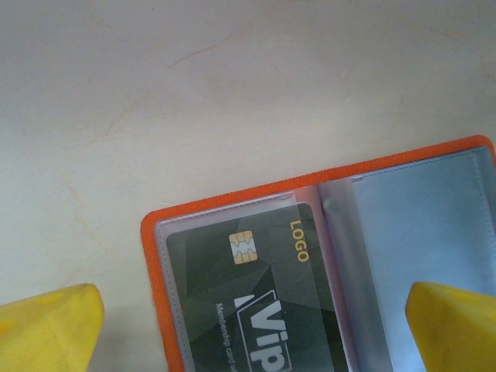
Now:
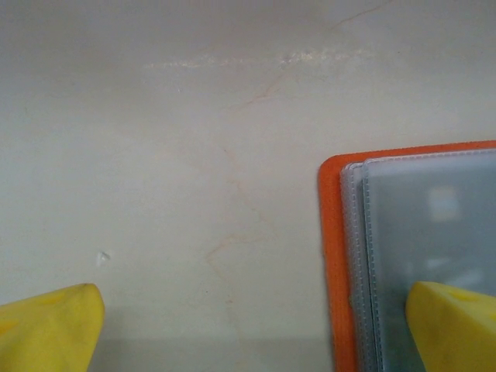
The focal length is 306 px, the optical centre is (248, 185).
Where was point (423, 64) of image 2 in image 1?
[255, 100]
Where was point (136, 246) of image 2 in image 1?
out of view
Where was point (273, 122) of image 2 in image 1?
[116, 159]
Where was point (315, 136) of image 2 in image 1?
[156, 171]
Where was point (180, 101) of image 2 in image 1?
[25, 141]
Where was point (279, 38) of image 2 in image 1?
[120, 77]
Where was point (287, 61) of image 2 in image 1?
[129, 100]
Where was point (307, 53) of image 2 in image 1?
[147, 92]
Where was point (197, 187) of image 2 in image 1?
[45, 223]
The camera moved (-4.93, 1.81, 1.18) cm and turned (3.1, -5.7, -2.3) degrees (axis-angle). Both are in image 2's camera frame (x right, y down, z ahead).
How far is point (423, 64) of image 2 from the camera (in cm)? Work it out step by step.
Match in image 1: (255, 100)
Lens distortion: small
Without the rotation = (255, 100) rotated by (-3.1, 5.7, 2.3) degrees = (288, 118)
Disparity in x = 288 - 423 = -135 px
Pixels from centre = 288 - 248 = 40 px
Depth = (focal length · move right - pixels from centre · move ahead) / disparity = (306 · (-4.93) - 40 · 1.18) / (-135) = (-1508.58 - 47.2) / (-135) = -1555.78 / (-135) = 11.5 cm
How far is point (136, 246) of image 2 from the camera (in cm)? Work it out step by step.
Match in image 1: out of view, so can't triangulate
Depth ≈ 11.2 cm
